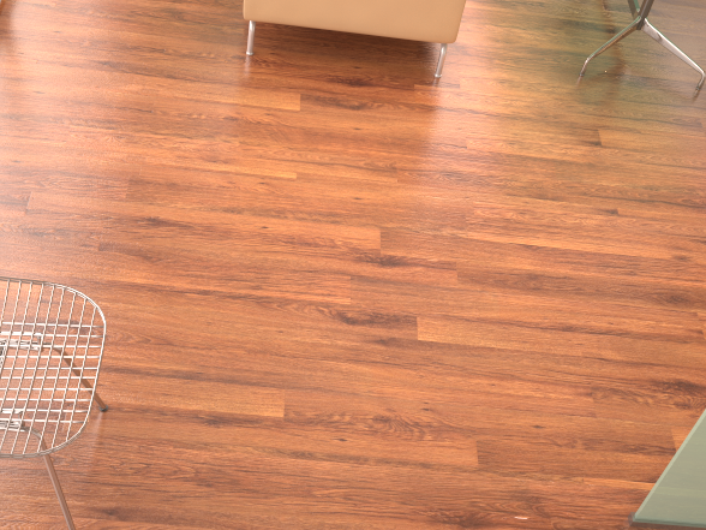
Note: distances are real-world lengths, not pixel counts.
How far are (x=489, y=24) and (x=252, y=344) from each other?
7.15 feet

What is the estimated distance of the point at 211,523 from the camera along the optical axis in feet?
9.34

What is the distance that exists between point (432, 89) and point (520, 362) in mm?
1425

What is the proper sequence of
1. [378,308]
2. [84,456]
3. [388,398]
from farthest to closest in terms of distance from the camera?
1. [378,308]
2. [388,398]
3. [84,456]

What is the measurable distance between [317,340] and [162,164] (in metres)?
0.96

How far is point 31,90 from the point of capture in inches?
158

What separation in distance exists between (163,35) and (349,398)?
1930 millimetres

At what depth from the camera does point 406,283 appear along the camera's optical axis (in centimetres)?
360

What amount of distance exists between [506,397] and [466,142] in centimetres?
124

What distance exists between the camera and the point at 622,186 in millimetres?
4128

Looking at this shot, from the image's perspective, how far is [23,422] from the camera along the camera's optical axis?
2520 millimetres

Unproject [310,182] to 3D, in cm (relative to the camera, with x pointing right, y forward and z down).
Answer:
(-16, 388, -30)

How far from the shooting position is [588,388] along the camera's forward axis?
3389 mm

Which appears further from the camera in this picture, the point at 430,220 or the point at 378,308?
the point at 430,220

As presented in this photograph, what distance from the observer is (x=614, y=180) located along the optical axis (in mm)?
4145

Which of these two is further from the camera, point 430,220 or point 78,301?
point 430,220

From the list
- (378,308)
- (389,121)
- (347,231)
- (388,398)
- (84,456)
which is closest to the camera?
(84,456)

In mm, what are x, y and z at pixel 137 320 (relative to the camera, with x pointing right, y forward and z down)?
(-678, 3306, 174)

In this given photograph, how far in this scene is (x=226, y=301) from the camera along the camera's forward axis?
3.42 metres

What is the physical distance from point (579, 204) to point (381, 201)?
76cm

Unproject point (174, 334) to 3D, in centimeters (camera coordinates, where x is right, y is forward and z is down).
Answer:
(-56, 329, 22)

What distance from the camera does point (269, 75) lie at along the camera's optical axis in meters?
4.29

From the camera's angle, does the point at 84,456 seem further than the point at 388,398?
No
